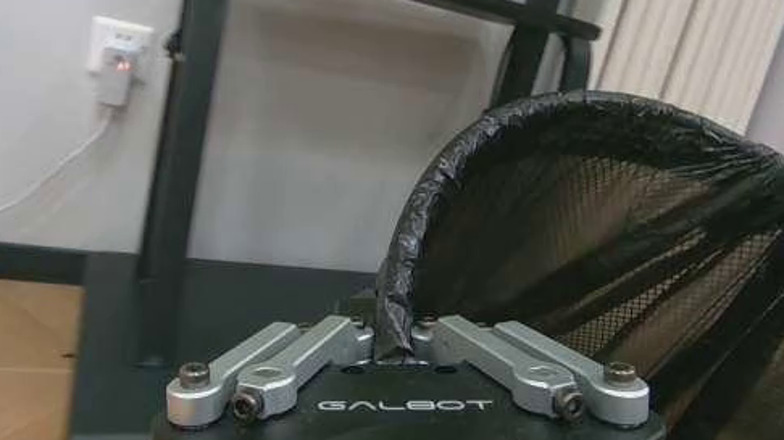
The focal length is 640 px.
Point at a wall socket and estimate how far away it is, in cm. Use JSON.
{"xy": [112, 33], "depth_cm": 93.6}
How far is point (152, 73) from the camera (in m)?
0.974
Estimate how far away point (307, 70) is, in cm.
104.1
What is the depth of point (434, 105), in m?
1.126
